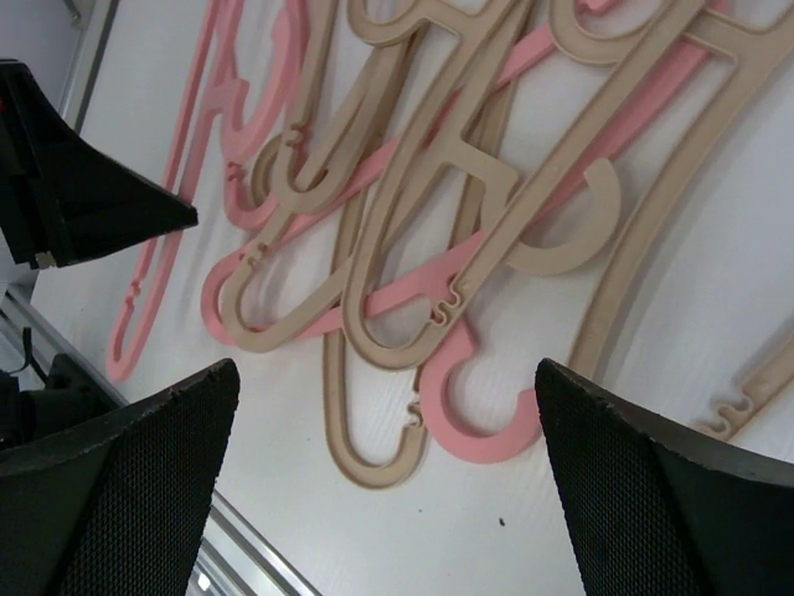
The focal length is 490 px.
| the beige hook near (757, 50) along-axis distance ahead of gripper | 6.5 inches |
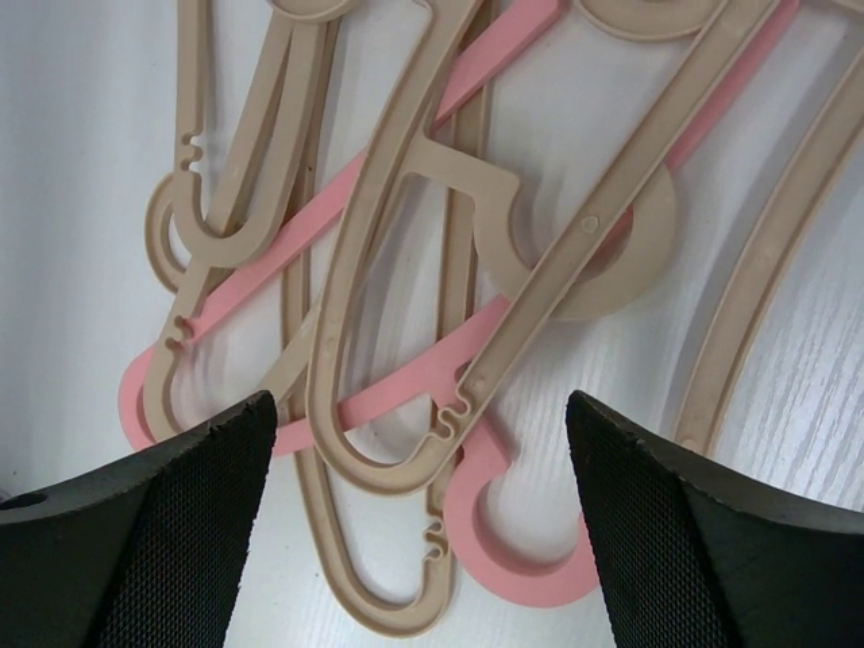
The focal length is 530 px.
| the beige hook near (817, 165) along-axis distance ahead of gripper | 3.2 inches |
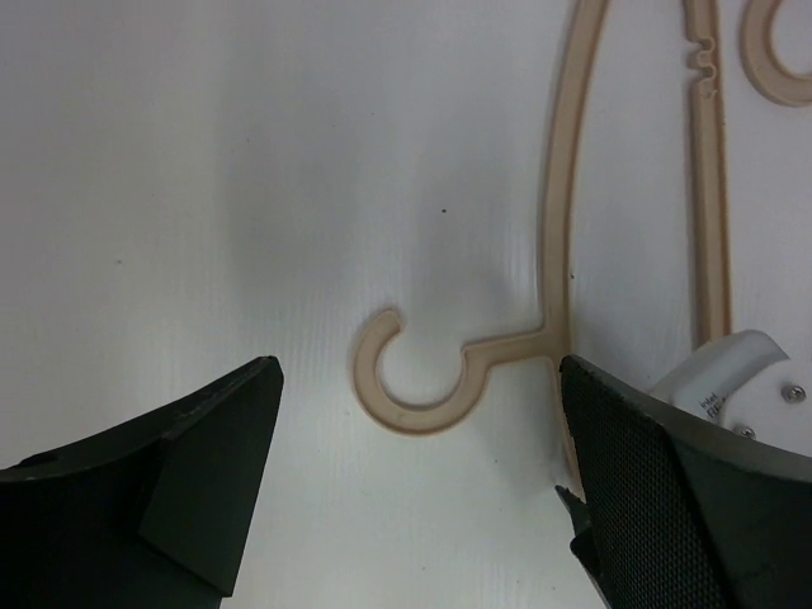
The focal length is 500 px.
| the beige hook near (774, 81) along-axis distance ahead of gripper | 7.9 inches |
